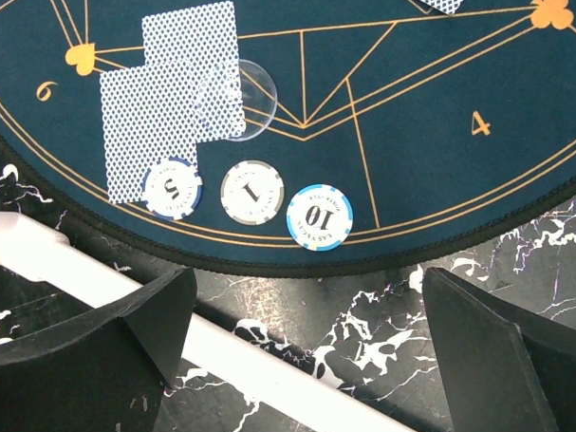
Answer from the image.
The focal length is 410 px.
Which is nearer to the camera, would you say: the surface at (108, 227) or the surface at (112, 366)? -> The nearer one is the surface at (112, 366).
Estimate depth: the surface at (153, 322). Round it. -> Around 11 cm.
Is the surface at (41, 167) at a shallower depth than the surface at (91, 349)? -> No.
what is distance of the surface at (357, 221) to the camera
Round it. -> Depth: 25 cm.
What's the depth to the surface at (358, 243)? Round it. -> The surface at (358, 243) sits about 25 cm away.
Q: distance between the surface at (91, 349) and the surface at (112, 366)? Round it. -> Around 1 cm.
